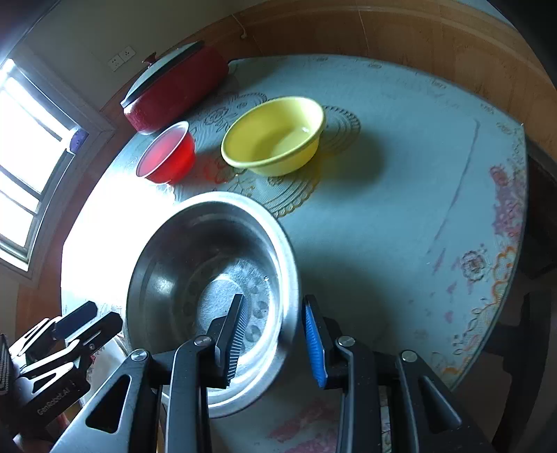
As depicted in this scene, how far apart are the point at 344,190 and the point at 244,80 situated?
1.338ft

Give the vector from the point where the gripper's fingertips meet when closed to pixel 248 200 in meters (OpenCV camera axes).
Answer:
(-0.020, -0.067, 0.021)

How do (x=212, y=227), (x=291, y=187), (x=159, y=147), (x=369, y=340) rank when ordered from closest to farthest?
(x=369, y=340) → (x=212, y=227) → (x=291, y=187) → (x=159, y=147)

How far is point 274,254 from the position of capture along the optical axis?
139 mm

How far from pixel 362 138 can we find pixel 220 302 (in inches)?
8.93

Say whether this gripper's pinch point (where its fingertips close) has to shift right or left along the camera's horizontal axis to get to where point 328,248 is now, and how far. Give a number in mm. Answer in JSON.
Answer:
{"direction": "right", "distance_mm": 44}

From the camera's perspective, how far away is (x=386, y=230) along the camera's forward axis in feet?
0.53

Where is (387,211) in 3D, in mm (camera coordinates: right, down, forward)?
(97, -27, 166)

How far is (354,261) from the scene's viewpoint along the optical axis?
162 millimetres

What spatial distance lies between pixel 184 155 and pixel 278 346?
0.27 meters

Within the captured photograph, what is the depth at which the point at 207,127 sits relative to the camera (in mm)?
345

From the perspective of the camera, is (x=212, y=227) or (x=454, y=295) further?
(x=212, y=227)

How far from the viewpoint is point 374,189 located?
0.18m

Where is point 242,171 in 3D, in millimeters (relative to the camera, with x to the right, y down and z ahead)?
(-39, -87, 250)

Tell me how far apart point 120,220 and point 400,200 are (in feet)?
1.50

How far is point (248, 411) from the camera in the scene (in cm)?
14.2

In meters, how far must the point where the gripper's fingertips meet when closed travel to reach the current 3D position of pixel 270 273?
0.05

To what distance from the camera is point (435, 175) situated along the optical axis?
0.16 metres

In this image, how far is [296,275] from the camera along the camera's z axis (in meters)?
0.12

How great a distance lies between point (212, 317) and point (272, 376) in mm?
106

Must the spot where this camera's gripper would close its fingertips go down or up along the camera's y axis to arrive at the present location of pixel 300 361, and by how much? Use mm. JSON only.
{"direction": "down", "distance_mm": 55}

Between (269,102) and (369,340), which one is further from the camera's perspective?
(269,102)

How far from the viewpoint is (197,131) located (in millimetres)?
351

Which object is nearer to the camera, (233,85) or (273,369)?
(273,369)

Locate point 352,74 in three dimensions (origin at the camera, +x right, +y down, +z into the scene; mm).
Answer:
(132, -286, 264)

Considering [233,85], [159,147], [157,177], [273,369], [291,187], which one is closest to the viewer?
[273,369]

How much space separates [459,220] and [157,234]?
275 millimetres
